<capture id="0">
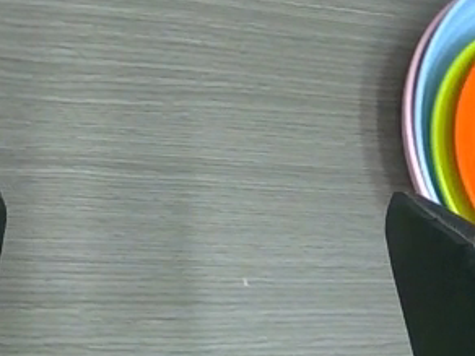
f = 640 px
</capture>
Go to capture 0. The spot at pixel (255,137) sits 335 mm from the camera.
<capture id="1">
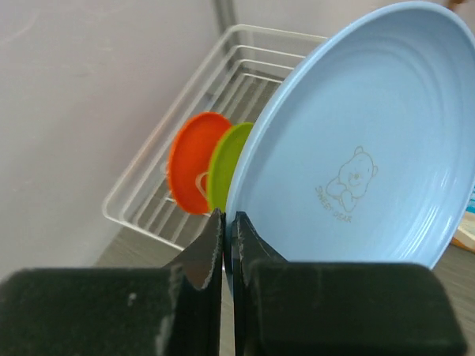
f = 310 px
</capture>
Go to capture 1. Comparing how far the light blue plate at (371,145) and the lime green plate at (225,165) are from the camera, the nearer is the light blue plate.
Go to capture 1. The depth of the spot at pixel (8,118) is 320 mm.
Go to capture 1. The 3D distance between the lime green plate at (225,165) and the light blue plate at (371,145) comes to 225 mm.
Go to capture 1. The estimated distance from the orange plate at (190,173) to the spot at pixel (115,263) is 191 mm.
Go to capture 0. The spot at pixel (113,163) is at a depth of 310 mm.
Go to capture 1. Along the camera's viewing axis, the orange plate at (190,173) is 434 mm out.
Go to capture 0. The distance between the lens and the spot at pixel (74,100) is 310 mm.
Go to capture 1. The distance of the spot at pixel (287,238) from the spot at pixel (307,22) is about 438 mm.
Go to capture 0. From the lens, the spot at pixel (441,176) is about 334 mm away.
